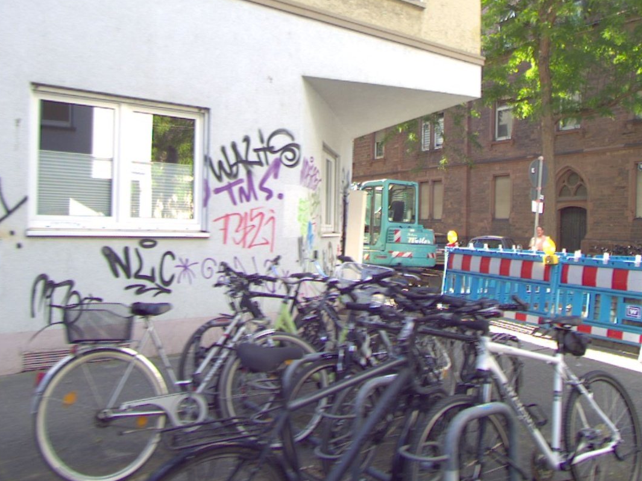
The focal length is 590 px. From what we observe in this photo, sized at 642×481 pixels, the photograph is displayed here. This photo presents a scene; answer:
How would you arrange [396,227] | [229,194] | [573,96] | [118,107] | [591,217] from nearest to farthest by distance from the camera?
[118,107], [229,194], [396,227], [573,96], [591,217]

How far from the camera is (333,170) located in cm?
1061

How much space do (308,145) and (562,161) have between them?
65.7 feet

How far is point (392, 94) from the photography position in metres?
9.20

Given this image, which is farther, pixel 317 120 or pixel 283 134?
pixel 317 120

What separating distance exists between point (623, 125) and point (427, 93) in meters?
16.9

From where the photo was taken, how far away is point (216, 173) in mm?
6536

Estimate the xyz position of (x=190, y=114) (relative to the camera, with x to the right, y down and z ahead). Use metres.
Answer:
(-1.45, -1.34, 6.45)

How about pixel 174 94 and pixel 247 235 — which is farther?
pixel 247 235

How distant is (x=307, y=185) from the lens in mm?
8101

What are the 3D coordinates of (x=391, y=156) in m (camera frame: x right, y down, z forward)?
(4.06, -4.73, 34.59)

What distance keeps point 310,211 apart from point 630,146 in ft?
61.6

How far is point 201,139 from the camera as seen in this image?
650 centimetres

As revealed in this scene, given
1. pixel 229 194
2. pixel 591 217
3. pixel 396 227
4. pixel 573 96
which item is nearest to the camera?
pixel 229 194

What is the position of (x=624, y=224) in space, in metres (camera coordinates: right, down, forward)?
(11.43, -0.61, 23.00)

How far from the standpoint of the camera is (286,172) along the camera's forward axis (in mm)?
7119

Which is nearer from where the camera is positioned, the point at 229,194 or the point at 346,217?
the point at 229,194

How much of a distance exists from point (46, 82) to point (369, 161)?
31.4m

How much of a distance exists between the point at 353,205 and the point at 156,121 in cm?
381

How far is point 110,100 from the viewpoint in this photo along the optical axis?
5935mm

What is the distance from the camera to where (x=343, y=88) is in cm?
854

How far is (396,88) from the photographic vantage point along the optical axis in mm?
8743

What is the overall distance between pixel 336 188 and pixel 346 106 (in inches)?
61.2
